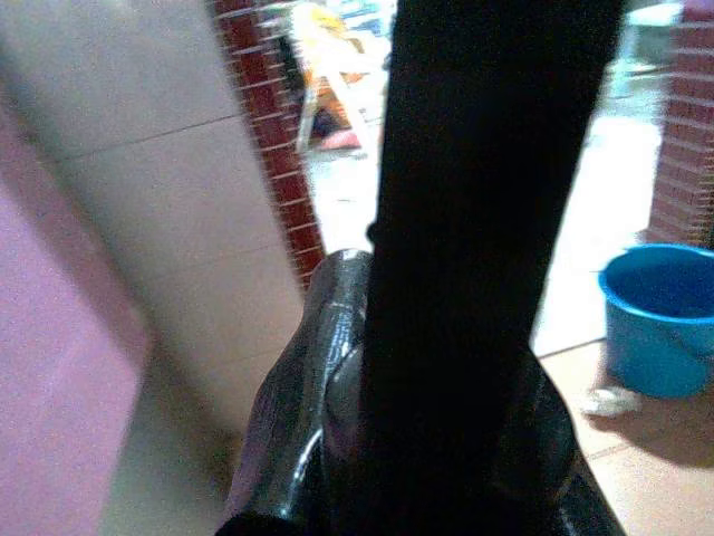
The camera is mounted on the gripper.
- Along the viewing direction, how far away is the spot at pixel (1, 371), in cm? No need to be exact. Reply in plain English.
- The distance from the camera to the spot at pixel (1, 371) comes out to 41 cm.
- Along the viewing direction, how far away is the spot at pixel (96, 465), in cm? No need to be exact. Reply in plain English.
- The distance from the camera to the spot at pixel (96, 465) comes out to 49 cm.
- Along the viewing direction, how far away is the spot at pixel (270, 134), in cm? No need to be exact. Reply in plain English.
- The distance from the camera to the spot at pixel (270, 134) comes out to 75 cm.
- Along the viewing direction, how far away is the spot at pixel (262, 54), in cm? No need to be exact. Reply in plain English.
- The distance from the camera to the spot at pixel (262, 54) comes out to 69 cm.
